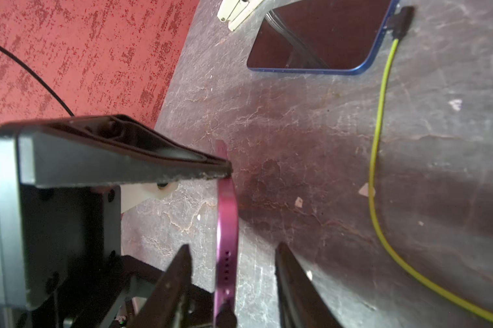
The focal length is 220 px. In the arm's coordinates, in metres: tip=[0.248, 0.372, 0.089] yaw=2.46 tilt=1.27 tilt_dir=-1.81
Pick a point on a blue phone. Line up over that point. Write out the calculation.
Blue phone: at (327, 24)
Spot straight below the gripper: (333, 268)
Offset right in the image ≈ 0.047 m, after correcting for the viewing angle (in raw pixels, the point is left of the landing spot)
Offset up in the image ≈ 0.167 m
Image right, in the arm's axes = (cos(yaw), sin(yaw)) = (cos(2.46), sin(2.46)) = (-0.777, 0.630)
Image up, in the arm's axes = (-sin(yaw), cos(yaw)) = (-0.630, -0.777)
Move = offset right × image right + offset up × image up = 0.047 × (-0.777, 0.630) + 0.167 × (-0.630, -0.777) = (-0.142, -0.100) m
Target = tip + move = (0.248, 0.372) + (-0.142, -0.100) = (0.106, 0.272) m
Length of the move = √((-0.142)² + (-0.100)²) = 0.174 m
Already lined up (within 0.02 m)? 0.174 ≥ 0.02, so no
